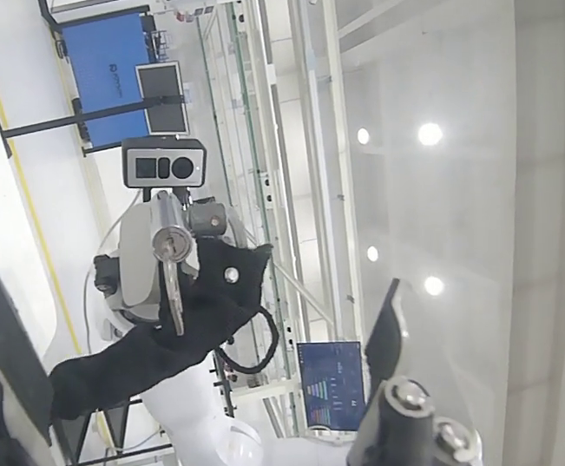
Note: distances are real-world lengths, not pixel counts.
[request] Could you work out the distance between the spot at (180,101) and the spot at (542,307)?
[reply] 4.23 m
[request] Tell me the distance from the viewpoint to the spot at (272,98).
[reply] 5.46 m
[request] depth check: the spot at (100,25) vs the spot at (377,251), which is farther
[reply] The spot at (377,251)
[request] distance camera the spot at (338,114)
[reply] 5.16 m
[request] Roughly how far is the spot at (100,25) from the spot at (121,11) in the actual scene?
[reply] 0.25 m
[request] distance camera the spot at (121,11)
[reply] 3.77 m
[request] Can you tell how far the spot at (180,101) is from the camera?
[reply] 2.37 m
